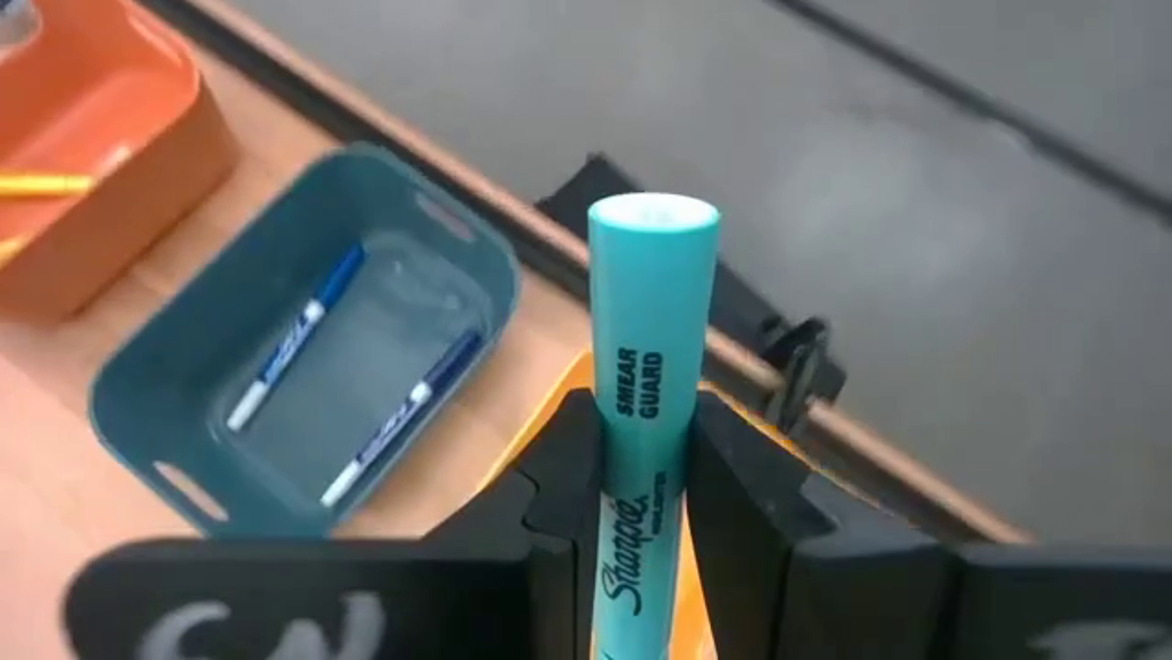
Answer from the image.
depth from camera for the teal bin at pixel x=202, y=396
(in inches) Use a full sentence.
From where the picture was taken, the teal bin at pixel x=202, y=396 is about 13.7 inches away.

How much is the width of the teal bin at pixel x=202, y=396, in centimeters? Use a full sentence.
The teal bin at pixel x=202, y=396 has a width of 14.6 centimeters.

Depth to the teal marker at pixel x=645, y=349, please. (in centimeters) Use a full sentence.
From where the picture was taken, the teal marker at pixel x=645, y=349 is about 8.5 centimeters away.

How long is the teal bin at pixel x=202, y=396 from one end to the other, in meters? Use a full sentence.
Measured along its longest side, the teal bin at pixel x=202, y=396 is about 0.206 meters.

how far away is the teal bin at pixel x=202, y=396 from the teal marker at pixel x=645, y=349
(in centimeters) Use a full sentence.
Going straight from the teal marker at pixel x=645, y=349 to the teal bin at pixel x=202, y=396 covers 35.4 centimeters.

